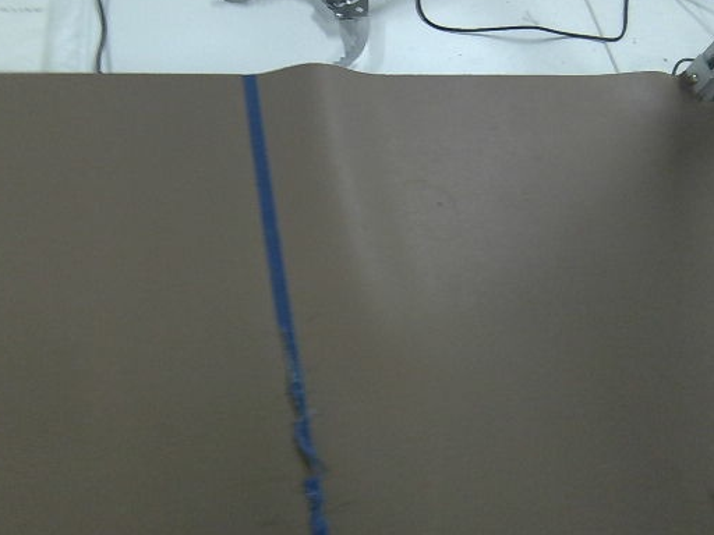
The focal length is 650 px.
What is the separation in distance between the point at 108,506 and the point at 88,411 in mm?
52

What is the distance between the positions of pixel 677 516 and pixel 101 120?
0.440m

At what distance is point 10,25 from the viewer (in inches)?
22.64

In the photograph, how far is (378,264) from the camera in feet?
1.395

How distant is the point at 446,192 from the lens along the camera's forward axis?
1.508ft

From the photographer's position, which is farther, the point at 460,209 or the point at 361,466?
the point at 460,209

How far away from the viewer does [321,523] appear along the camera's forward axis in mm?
350

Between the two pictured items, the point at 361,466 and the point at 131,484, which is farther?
the point at 361,466

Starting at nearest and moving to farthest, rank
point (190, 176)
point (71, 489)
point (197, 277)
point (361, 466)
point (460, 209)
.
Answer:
point (71, 489) < point (361, 466) < point (197, 277) < point (190, 176) < point (460, 209)

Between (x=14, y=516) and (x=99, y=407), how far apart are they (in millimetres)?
66

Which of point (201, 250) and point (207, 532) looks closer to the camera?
point (207, 532)

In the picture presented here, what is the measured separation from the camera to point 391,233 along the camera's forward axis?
437 mm

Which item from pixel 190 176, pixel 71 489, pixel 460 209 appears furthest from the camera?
pixel 460 209

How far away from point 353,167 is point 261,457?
0.206m

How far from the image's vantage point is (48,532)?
1.064ft

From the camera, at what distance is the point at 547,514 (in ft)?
1.230

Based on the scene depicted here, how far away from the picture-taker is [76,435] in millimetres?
346

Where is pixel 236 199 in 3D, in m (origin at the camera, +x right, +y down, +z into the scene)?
(-0.080, -0.045, 0.426)

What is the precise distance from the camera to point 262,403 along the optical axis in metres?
0.372

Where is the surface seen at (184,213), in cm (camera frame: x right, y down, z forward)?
(-11.1, -3.5, 41.5)

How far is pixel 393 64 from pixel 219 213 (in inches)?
12.07

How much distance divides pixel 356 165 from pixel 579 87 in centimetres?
20.8

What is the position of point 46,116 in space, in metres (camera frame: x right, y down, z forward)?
(-0.207, -0.101, 0.426)
